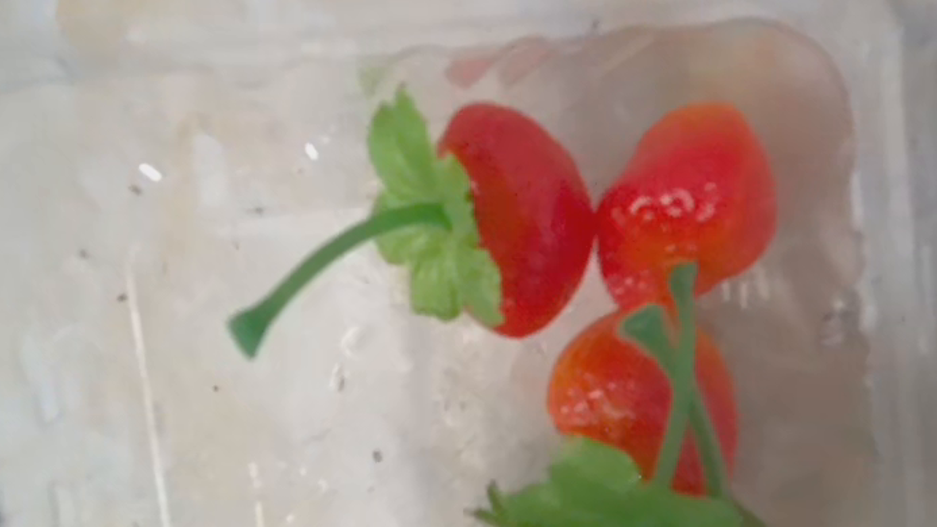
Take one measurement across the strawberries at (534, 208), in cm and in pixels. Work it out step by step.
Actual span ≈ 1.5 cm
Edge pixels: (477, 226), (588, 192)
Apparent span = √((588 − 477)² + (226 − 192)²) = 116 px
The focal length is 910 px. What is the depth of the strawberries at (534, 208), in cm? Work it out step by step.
Distance = focal length × actual span / apparent span = 910 × 1.5 / 116 = 11.8 cm
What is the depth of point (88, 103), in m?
0.16
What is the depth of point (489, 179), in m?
0.11
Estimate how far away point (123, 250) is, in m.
0.16
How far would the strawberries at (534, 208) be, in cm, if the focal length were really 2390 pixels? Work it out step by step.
Distance = focal length × actual span / apparent span = 2390 × 1.5 / 116 = 30.9 cm
